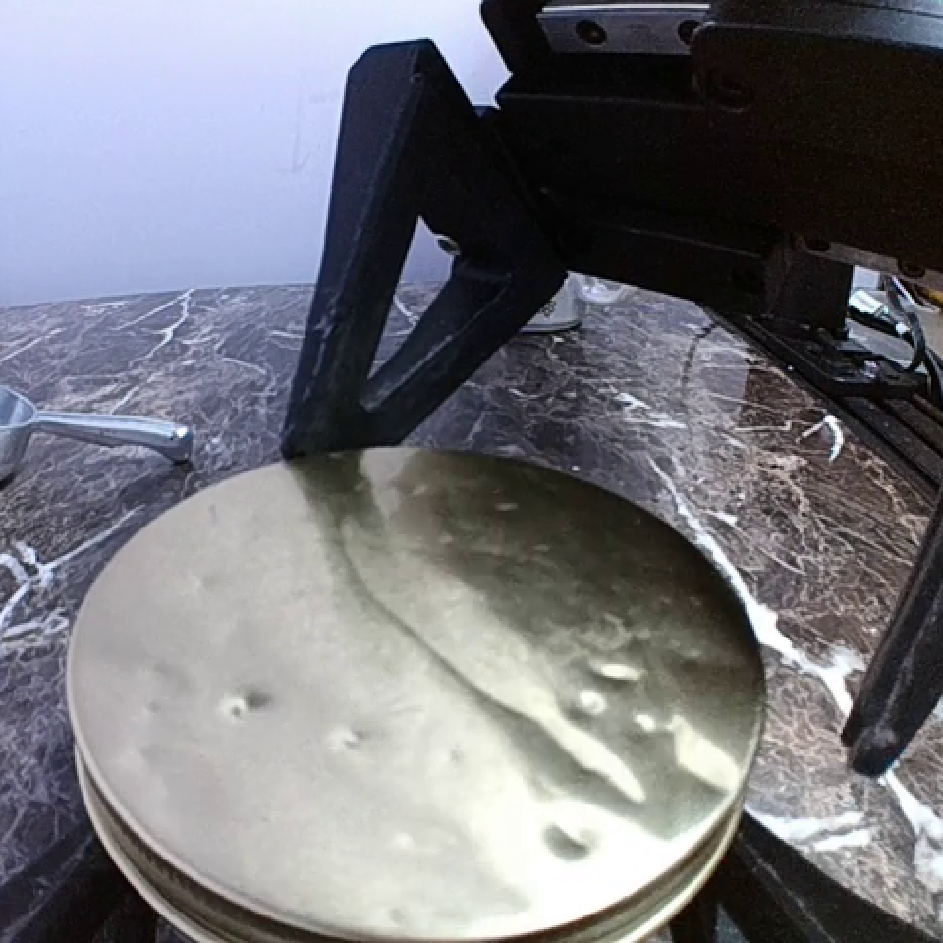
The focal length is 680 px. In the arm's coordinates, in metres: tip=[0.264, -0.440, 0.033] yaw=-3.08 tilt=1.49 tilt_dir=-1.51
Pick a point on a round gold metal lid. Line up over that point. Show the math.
Round gold metal lid: pixel (397, 692)
Where the gripper would land: (411, 832)
Offset right in the picture ≈ -0.001 m
Offset up in the picture ≈ -0.009 m (measured parallel to the ground, though from here the point appears above the landing spot)
Picture right, in the arm's axes = (cos(yaw), sin(yaw)) = (cos(-3.08), sin(-3.08)) = (-0.998, -0.062)
Picture up, in the arm's axes = (-sin(yaw), cos(yaw)) = (0.062, -0.998)
Move = offset right × picture right + offset up × picture up = -0.001 × (-0.998, -0.062) + (-0.009) × (0.062, -0.998) = (0.000, 0.009) m
New position = tip + move = (0.264, -0.440) + (0.000, 0.009) = (0.264, -0.431) m
Distance to move = √(0.000² + 0.009²) = 0.009 m
Lined up before moving (within 0.02 m)? 0.009 < 0.02, so yes
